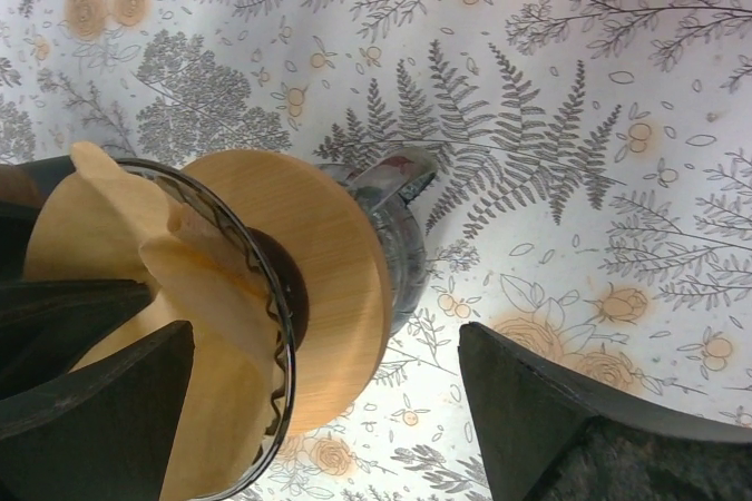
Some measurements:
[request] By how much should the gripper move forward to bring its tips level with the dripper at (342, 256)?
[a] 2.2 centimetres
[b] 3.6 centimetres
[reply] b
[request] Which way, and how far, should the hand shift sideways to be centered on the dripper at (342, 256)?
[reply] 0.6 centimetres right
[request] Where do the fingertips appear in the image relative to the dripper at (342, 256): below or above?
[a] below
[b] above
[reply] a
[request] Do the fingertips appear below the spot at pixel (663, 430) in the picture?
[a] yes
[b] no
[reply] b
